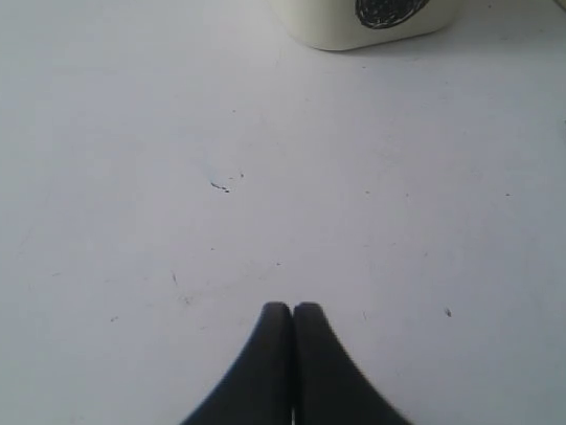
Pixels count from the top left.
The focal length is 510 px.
point <356, 237> camera depth = 31.4 cm
distance from camera to point <80, 333> = 26.7 cm
point <446, 178> depth (from camera) = 35.1 cm
depth reading for point <59, 398> = 24.5 cm
Distance (point <356, 237>, point <446, 178>) = 8.5 cm
